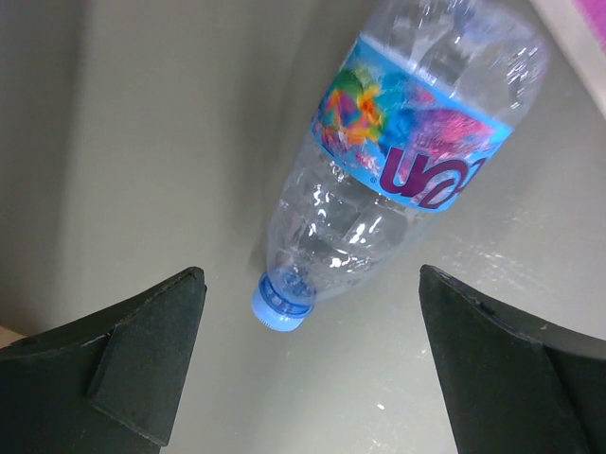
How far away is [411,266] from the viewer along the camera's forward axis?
0.666ft

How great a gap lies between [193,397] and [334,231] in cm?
17.8

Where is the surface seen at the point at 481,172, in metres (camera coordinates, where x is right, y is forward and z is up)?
(0.086, 0.182, 0.027)

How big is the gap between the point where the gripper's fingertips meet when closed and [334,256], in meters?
0.022

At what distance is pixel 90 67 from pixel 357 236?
170 millimetres

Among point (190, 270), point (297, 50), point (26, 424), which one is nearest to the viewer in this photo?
point (26, 424)

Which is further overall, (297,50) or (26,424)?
(297,50)

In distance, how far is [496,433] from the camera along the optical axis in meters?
0.085

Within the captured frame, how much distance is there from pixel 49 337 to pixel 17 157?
0.197m

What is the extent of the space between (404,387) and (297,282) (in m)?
0.109

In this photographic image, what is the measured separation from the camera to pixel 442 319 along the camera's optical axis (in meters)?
0.121

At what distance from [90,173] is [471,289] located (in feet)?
0.700

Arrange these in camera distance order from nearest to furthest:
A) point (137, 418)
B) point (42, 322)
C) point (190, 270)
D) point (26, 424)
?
point (26, 424), point (137, 418), point (190, 270), point (42, 322)

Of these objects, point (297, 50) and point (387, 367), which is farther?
point (387, 367)

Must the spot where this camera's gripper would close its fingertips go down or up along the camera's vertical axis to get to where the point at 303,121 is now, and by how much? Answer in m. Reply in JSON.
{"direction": "up", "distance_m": 0.073}

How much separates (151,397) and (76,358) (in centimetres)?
3.8

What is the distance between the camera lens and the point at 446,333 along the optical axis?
0.383ft

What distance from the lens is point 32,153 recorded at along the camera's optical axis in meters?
0.220

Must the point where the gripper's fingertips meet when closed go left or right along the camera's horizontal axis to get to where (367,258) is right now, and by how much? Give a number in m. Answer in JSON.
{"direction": "right", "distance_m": 0.026}

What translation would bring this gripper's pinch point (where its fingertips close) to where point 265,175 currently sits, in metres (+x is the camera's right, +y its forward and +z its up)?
(-0.024, 0.051, 0.047)

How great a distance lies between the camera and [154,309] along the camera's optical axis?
105 mm

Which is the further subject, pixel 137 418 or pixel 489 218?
pixel 489 218

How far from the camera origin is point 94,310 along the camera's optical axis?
0.817 ft

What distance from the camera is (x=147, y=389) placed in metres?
0.100

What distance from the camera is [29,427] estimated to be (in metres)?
0.063

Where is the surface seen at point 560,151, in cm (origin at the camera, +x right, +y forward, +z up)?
(12.0, 17.3, 3.6)

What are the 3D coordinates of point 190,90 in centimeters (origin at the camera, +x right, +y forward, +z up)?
(-6.1, 19.3, 7.2)
